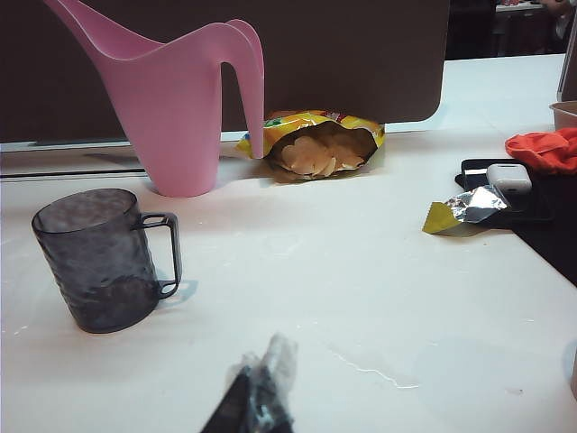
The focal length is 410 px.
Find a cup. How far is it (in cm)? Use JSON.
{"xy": [95, 261], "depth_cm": 30.7}
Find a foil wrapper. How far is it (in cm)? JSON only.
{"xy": [461, 211], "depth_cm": 42.7}
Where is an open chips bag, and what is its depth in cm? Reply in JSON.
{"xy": [315, 144], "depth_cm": 61.3}
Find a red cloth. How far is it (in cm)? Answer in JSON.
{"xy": [544, 148], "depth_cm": 54.1}
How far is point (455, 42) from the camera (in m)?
3.228
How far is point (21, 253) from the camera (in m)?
0.467
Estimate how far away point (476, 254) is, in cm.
39.9
